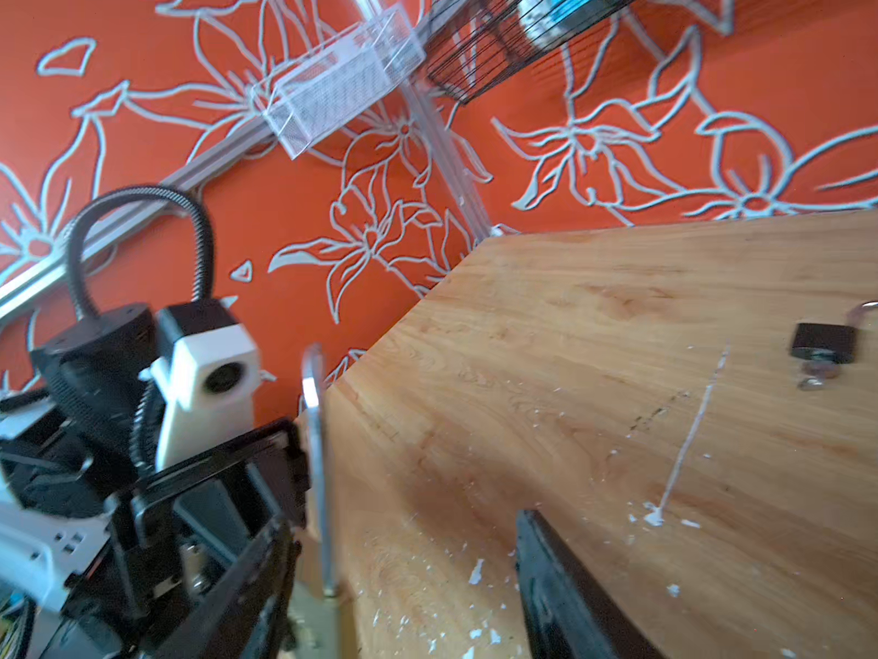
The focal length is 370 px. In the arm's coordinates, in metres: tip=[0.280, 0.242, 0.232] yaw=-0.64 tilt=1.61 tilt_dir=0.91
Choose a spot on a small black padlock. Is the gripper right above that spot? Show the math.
Small black padlock: at (823, 342)
Where the gripper would land: below the image
Offset right in the image: about 0.243 m
Offset up in the image: about 0.178 m
Image right, in the arm's axes = (cos(yaw), sin(yaw)) = (cos(-0.64), sin(-0.64)) = (0.802, -0.597)
Image up, in the arm's axes = (-sin(yaw), cos(yaw)) = (0.597, 0.802)
Move = offset right * image right + offset up * image up = 0.243 * (0.802, -0.597) + 0.178 * (0.597, 0.802) = (0.301, -0.002) m
New position = tip + move = (0.280, 0.242) + (0.301, -0.002) = (0.581, 0.240) m
Length of the move = sqrt(0.301^2 + (-0.002)^2) = 0.301 m
Lined up (within 0.02 m)? 0.301 >= 0.02, so no
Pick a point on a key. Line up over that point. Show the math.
Key: at (812, 378)
Where the gripper would land: below the image
Offset right in the image: about 0.220 m
Offset up in the image: about 0.164 m
Image right, in the arm's axes = (cos(yaw), sin(yaw)) = (cos(-0.64), sin(-0.64)) = (0.802, -0.597)
Image up, in the arm's axes = (-sin(yaw), cos(yaw)) = (0.597, 0.802)
Move = offset right * image right + offset up * image up = 0.220 * (0.802, -0.597) + 0.164 * (0.597, 0.802) = (0.274, 0.000) m
New position = tip + move = (0.280, 0.242) + (0.274, 0.000) = (0.554, 0.242) m
Length of the move = sqrt(0.274^2 + 0.000^2) = 0.274 m
Lined up to begin with (within 0.02 m)? 0.274 >= 0.02, so no
